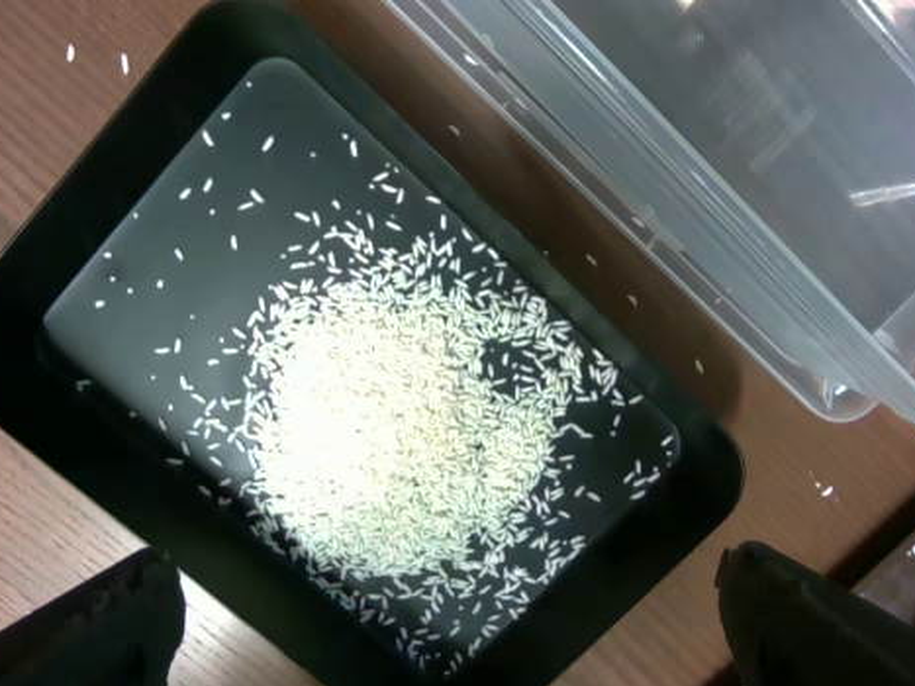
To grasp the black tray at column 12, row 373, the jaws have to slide left.
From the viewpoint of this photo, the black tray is 25.7 centimeters away.
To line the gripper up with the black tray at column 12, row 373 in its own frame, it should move 17.6 centimeters to the left and 4.8 centimeters down.
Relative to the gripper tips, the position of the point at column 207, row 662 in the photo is lower.
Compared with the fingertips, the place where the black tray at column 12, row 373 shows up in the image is higher.
